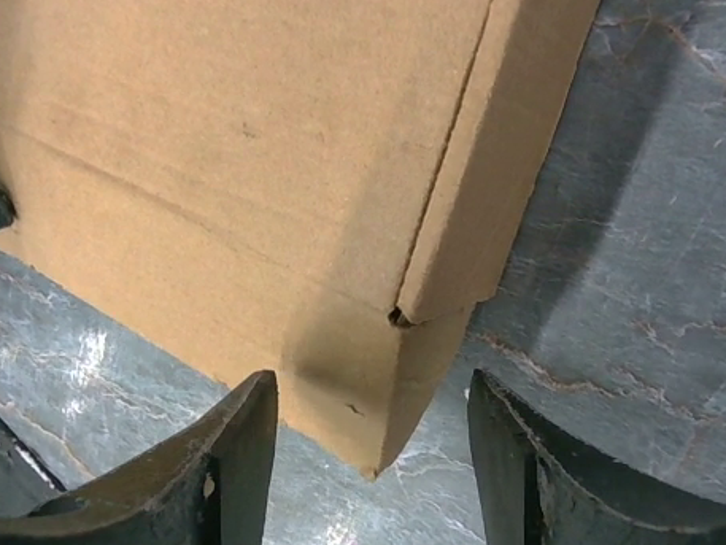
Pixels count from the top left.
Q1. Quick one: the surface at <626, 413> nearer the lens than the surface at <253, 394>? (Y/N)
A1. N

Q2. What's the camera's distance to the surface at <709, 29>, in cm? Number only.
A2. 14.0

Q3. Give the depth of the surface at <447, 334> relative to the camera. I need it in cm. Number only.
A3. 15.0

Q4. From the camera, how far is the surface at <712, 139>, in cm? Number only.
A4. 14.1

